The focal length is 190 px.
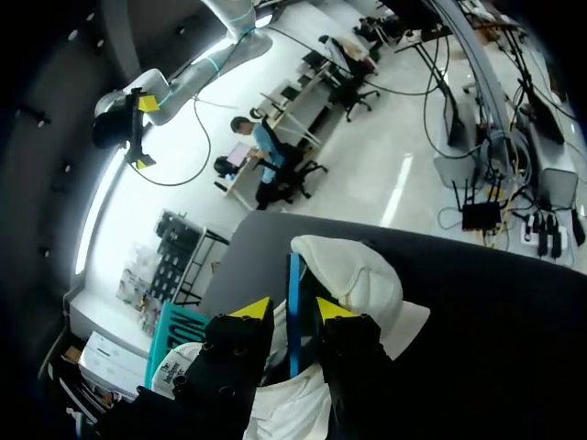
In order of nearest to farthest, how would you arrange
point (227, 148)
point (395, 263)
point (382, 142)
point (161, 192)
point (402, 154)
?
1. point (395, 263)
2. point (402, 154)
3. point (382, 142)
4. point (161, 192)
5. point (227, 148)

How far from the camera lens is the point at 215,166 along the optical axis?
2721mm

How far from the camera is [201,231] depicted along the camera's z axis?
96.87 inches

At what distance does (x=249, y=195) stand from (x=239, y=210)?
0.280m

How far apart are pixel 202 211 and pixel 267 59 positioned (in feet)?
10.453

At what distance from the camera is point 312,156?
2777 millimetres

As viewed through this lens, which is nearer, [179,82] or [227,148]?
[179,82]

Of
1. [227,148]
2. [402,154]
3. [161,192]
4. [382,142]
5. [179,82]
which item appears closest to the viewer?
[179,82]

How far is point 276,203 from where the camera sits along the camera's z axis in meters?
2.809

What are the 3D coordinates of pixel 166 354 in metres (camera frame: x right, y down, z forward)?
(-0.260, 0.263, 0.263)

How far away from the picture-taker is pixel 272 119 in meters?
2.712

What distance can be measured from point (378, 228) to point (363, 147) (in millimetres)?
1894

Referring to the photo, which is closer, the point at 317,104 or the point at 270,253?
the point at 270,253

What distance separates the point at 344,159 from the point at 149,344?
4187 millimetres

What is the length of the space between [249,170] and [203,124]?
118.4 cm

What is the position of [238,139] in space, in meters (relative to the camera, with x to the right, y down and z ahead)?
(-0.902, -1.373, 2.816)

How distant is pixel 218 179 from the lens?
2.783 meters

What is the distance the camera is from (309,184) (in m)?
2.326

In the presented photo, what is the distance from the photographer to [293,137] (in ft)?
10.338

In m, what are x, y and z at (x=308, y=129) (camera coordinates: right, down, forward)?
(0.273, -1.787, 3.316)

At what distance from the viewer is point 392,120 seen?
161.6 cm

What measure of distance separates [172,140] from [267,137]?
1743 millimetres

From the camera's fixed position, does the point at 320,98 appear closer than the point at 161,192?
No
